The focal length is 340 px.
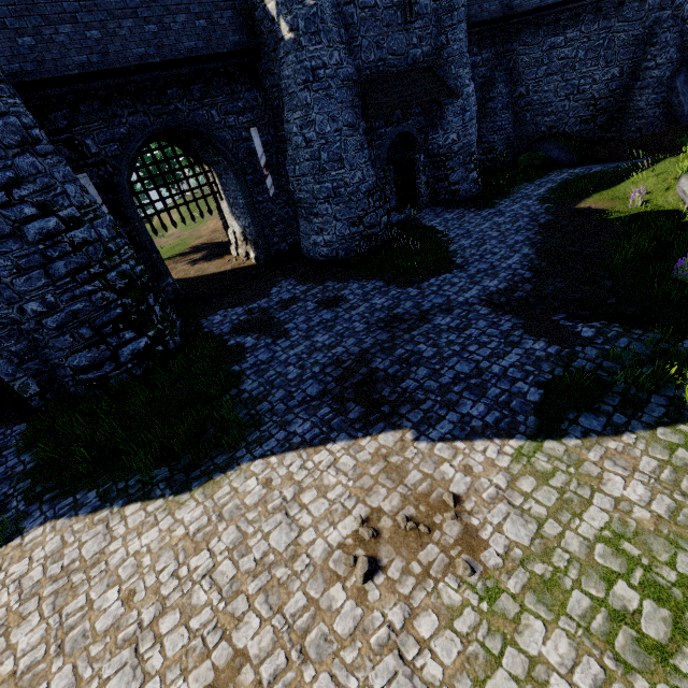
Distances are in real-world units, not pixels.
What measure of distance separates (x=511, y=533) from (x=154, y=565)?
6099mm

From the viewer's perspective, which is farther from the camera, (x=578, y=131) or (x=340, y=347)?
(x=578, y=131)

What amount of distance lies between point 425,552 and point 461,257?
11.6 meters

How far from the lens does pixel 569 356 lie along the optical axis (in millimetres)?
8117

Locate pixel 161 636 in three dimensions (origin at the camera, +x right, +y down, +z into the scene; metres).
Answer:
(-2.75, 4.43, 5.20)

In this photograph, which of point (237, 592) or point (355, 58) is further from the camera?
point (355, 58)

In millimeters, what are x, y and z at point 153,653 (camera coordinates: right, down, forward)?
(-2806, 4545, 5059)

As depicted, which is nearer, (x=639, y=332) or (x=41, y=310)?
(x=639, y=332)

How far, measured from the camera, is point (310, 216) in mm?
16453

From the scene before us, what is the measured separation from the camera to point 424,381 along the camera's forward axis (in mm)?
8477

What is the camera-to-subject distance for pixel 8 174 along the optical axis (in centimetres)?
871

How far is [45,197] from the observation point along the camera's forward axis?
9.30m

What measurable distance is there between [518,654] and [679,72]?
29.1 metres

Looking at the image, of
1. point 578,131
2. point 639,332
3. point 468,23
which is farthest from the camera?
point 578,131

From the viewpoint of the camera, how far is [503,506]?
5.73 m

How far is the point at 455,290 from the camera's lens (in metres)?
12.1

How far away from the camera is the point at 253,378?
34.1 ft

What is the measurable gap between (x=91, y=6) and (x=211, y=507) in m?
15.3

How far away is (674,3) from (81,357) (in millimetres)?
32629

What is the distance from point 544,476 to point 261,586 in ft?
16.7

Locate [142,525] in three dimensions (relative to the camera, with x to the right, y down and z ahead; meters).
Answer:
(-4.06, 3.65, 6.93)

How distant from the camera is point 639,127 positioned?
2056cm

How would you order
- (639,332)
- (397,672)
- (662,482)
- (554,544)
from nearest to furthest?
(397,672), (554,544), (662,482), (639,332)
